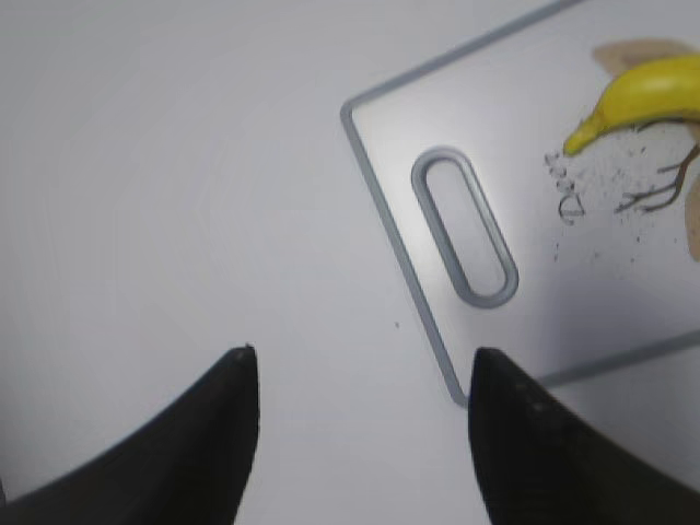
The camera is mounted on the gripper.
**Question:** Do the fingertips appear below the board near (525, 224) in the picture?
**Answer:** yes

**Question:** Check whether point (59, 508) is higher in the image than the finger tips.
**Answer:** no

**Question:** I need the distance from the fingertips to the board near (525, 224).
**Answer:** 0.243 m

